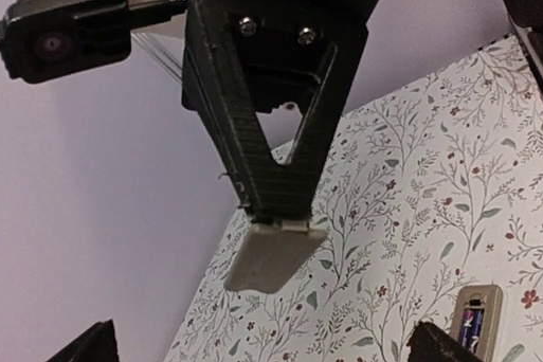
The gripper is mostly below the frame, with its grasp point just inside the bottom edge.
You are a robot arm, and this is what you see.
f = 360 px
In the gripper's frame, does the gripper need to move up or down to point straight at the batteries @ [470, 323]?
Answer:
down
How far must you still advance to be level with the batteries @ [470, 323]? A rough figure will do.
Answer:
about 13cm
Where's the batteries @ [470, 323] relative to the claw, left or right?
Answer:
right
